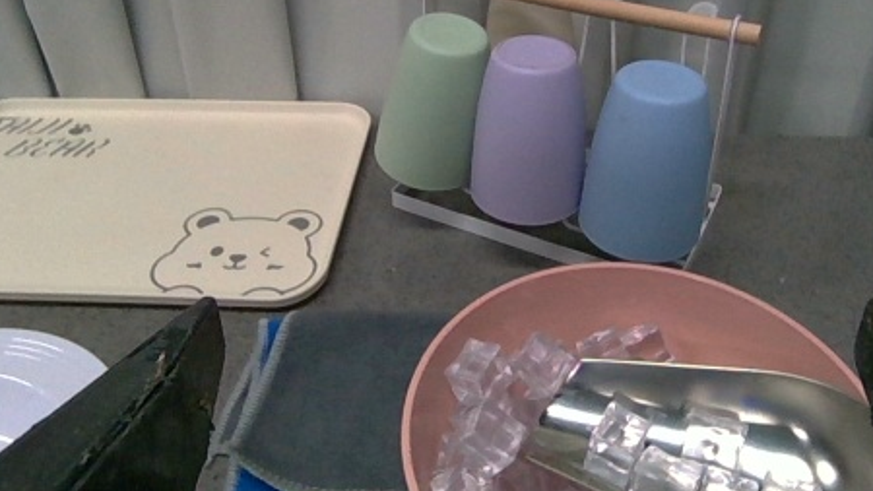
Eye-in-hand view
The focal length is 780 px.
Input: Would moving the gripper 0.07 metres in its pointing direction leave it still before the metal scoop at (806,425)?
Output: yes
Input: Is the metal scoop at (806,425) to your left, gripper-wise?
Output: no
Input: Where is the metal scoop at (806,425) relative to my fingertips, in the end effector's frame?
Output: 0.130 metres to the right, 0.183 metres down, 0.136 metres forward
